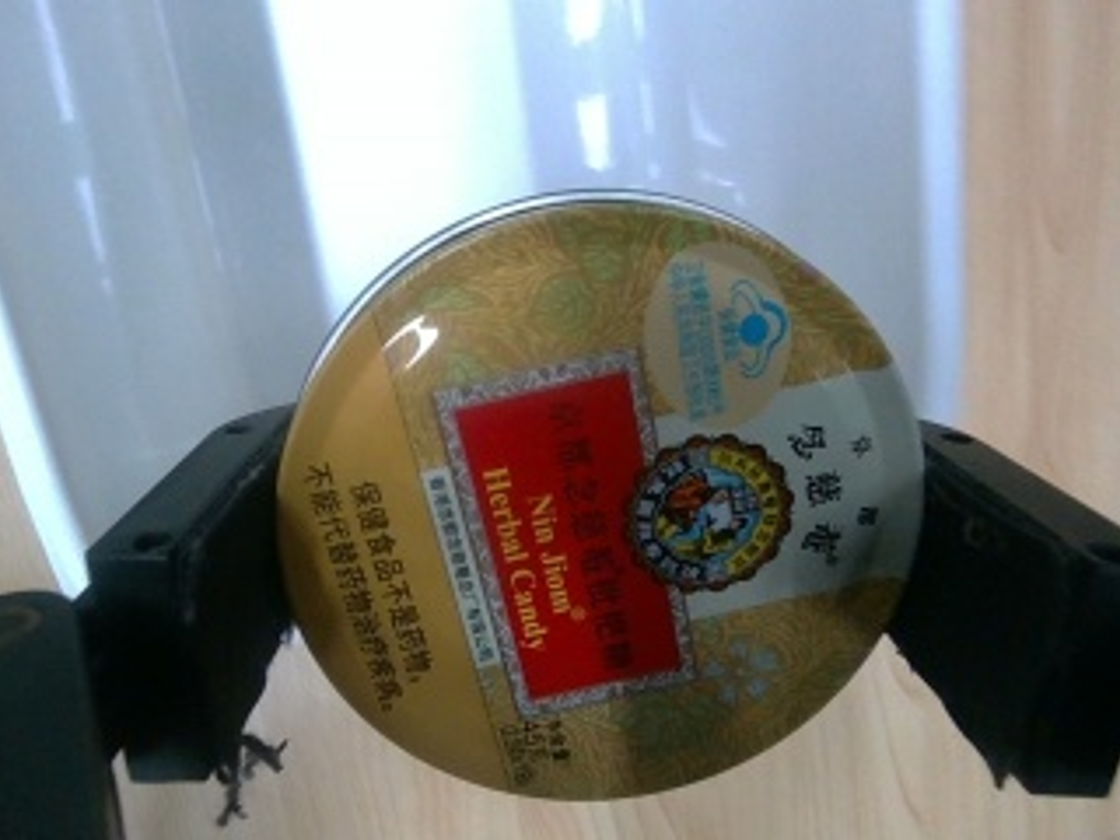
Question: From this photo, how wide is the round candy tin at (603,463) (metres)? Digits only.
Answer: 0.068

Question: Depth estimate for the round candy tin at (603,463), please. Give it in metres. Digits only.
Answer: 0.078

